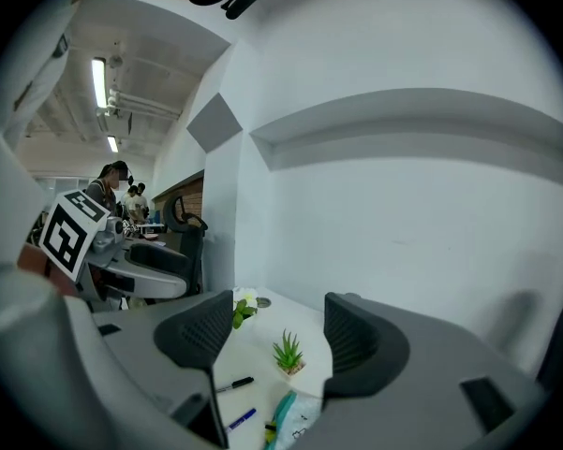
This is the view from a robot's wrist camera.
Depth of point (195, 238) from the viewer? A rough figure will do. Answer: about 53 cm
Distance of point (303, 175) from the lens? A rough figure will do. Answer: about 59 cm
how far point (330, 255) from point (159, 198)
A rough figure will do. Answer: about 395 cm
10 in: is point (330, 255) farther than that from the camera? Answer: yes
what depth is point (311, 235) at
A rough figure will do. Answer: about 58 cm
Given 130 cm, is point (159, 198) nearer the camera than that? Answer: no
